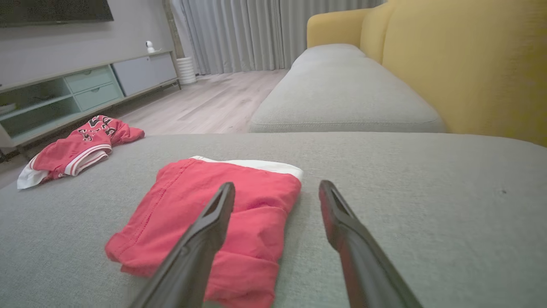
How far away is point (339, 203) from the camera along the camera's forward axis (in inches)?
3.60

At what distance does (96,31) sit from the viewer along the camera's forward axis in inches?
83.81

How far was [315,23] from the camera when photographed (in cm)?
241.1

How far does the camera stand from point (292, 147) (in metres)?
0.368

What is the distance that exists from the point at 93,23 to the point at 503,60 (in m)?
3.195

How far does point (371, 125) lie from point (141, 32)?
133.45 inches

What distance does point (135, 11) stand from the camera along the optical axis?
2575mm

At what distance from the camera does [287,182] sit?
0.753ft

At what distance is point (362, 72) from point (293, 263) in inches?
36.91

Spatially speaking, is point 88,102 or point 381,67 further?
point 88,102

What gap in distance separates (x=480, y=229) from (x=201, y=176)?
0.293 meters

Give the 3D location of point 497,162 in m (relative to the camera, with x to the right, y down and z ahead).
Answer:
(0.321, -0.012, 0.287)

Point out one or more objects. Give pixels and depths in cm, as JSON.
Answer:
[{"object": "garment", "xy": [186, 199], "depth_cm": 21.6}]

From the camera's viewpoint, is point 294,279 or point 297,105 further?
point 297,105

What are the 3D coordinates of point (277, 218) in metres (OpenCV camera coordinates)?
(0.004, 0.044, 0.193)

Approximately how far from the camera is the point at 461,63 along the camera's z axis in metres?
0.525

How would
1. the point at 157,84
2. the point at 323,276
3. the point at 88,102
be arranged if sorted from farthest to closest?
the point at 157,84 → the point at 88,102 → the point at 323,276

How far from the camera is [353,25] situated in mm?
2288
